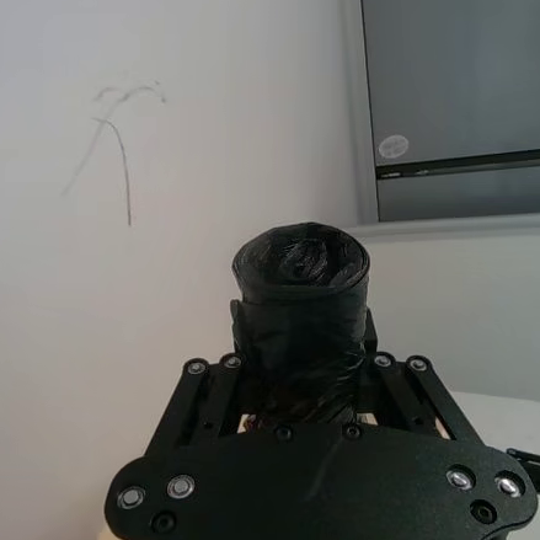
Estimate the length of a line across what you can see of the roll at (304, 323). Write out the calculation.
Real size: about 4.2 cm
Endpoints: (234, 323), (365, 323)
Apparent size = 365 - 234 = 131 px
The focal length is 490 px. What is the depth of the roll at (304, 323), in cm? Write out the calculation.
Depth = focal length * real size / apparent size = 490 * 4.2 / 131 = 15.7 cm
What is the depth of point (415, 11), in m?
1.022
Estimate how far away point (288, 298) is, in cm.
14.3
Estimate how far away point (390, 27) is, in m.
1.048
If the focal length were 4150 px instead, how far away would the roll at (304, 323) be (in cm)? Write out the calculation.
Depth = focal length * real size / apparent size = 4150 * 4.2 / 131 = 133.1 cm
